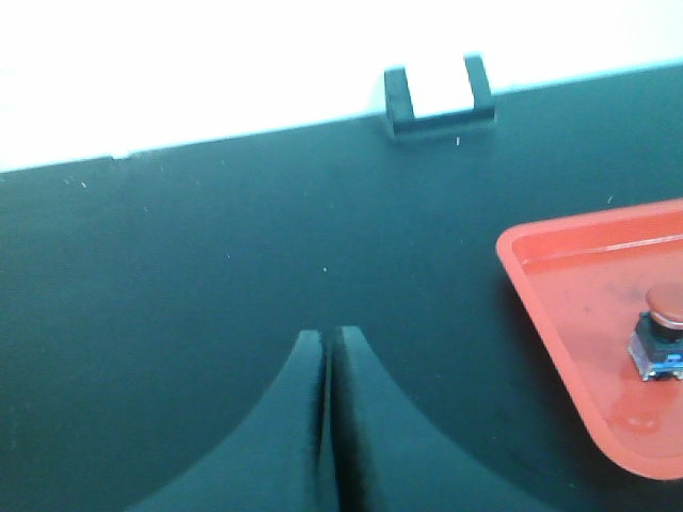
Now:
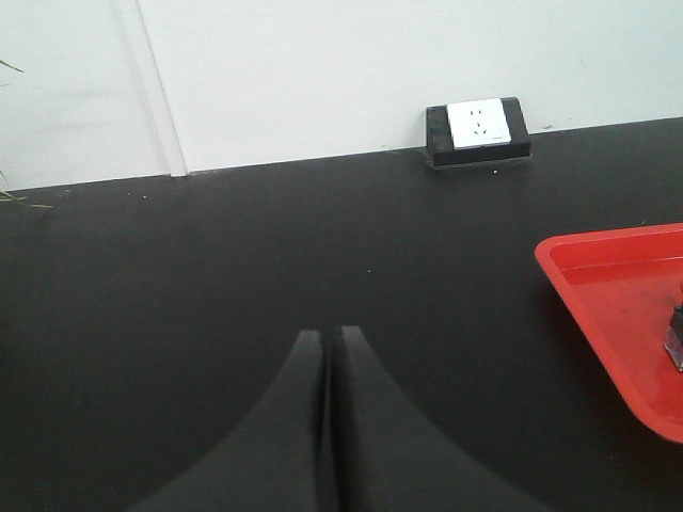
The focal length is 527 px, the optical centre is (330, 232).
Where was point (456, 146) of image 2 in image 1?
[416, 115]
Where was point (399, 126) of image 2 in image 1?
[358, 91]
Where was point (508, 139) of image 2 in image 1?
[471, 104]
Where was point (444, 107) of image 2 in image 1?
[402, 69]
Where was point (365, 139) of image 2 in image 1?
[320, 107]
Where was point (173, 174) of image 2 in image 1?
[114, 156]
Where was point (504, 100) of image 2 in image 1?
[467, 58]
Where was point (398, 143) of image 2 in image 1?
[357, 110]
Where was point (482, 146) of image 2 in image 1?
[444, 114]
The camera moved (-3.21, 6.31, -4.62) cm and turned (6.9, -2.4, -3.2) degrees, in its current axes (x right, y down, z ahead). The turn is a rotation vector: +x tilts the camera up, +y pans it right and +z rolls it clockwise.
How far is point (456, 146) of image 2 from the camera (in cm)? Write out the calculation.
Match in image 1: (416, 115)
Lens distortion: small
Corrected for the turn = (416, 115) rotated by (-6.9, 2.4, 3.2) degrees = (442, 185)
Parallax in y = 185 - 146 = 39 px
Pixels from centre = 185 - 232 = -47 px
Depth = (focal length * move down - pixels from centre * move ahead) / parallax = (527 * 6.31 - (-47) * (-4.62)) / 39 = (3325.37 - 217.14) / 39 = 3108.23 / 39 = 79.7 cm
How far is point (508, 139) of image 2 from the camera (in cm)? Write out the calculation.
Match in image 1: (471, 104)
Lens distortion: small
Corrected for the turn = (471, 104) rotated by (-6.9, 2.4, 3.2) degrees = (497, 177)
Parallax in y = 177 - 139 = 38 px
Pixels from centre = 177 - 232 = -55 px
Depth = (focal length * move down - pixels from centre * move ahead) / parallax = (527 * 6.31 - (-55) * (-4.62)) / 38 = (3325.37 - 254.1) / 38 = 3071.27 / 38 = 80.8 cm
